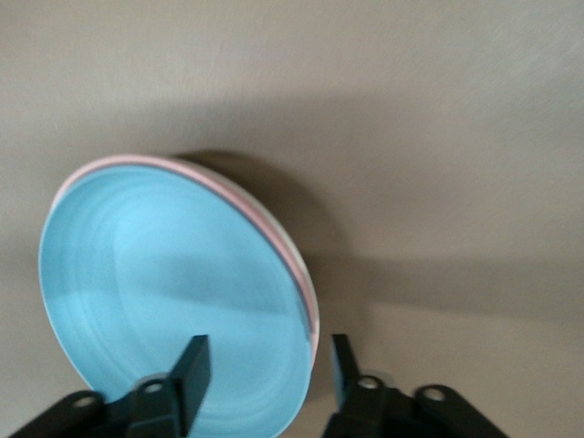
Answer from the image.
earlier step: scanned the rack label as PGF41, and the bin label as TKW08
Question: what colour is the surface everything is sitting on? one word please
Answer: beige

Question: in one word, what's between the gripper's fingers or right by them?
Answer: plate

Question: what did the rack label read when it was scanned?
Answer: it read PGF41

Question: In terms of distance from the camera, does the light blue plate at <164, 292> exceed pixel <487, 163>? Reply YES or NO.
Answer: YES.

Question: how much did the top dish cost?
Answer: i can't tell its price from a photo.

